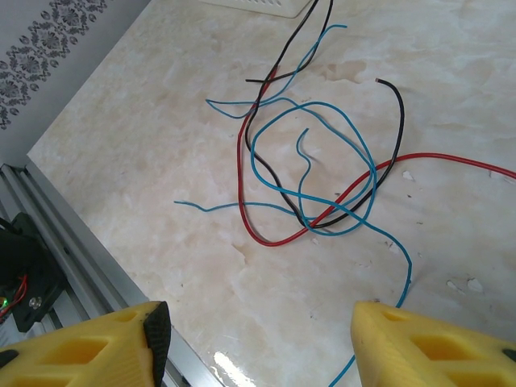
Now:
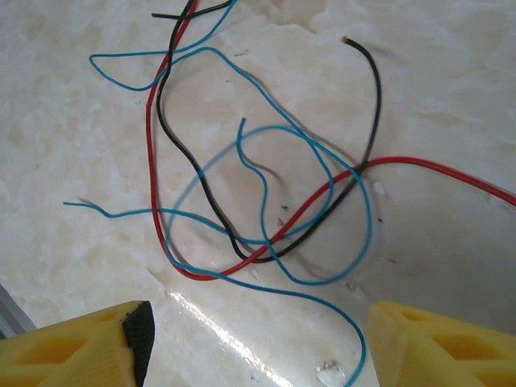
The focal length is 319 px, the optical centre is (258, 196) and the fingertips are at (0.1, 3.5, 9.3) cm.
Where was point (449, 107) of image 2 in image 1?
[457, 119]
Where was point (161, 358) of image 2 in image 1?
[239, 308]
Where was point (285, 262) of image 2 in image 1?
[337, 229]
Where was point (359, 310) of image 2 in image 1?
[396, 259]
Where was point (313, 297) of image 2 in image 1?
[359, 253]
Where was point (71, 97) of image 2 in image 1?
[182, 137]
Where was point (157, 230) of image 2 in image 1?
[242, 216]
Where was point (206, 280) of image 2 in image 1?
[277, 246]
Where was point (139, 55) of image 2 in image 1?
[235, 104]
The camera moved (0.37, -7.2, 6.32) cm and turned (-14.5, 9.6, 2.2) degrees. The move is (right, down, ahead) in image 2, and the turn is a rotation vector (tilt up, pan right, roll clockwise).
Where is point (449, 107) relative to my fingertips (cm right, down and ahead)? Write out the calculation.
Match in image 1: (457, 119)
Lens distortion: small
With the camera's turn undone = (457, 119) rotated by (14.5, -9.6, -2.2) degrees = (400, 30)
Parallax in y = 30 - 107 = -77 px
Pixels from centre = 30 - 196 = -166 px
Depth = (focal length · move down - pixels from centre · move ahead) / parallax = (319 · (-7.2) - (-166) · 6.32) / (-77) = (-2296.8 - (-1049.12)) / (-77) = -1247.68 / (-77) = 16.2 cm
Right of the camera ≈ 9.9 cm
Down from the camera ≈ -4.6 cm
Offset = (right, down, depth) - fingertips = (9.9, -4.6, 16.2) - (0.1, 3.5, 9.3) = (9.8, -8.1, 6.9) cm
Would the fingertips close on that exact spot? no
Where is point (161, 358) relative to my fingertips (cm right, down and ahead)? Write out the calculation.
Match in image 1: (239, 308)
Lens distortion: small
With the camera's turn undone = (239, 308) rotated by (14.5, -9.6, -2.2) degrees = (189, 226)
Parallax in y = 226 - 358 = -132 px
Pixels from centre = 226 - 196 = 30 px
Depth = (focal length · move down - pixels from centre · move ahead) / parallax = (319 · (-7.2) - 30 · 6.32) / (-132) = (-2296.8 - 189.6) / (-132) = -2486.4 / (-132) = 18.8 cm
Right of the camera = (x - centre x) · depth / focal length = (161 - 258) · 18.8 / 319 = -5.7 cm
Down from the camera = (y - centre y) · depth / focal length = (358 - 196) · 18.8 / 319 = 9.5 cm
Offset = (right, down, depth) - fingertips = (-5.7, 9.5, 18.8) - (0.1, 3.5, 9.3) = (-5.8, 6.0, 9.5) cm
Would the fingertips close on that exact spot? no
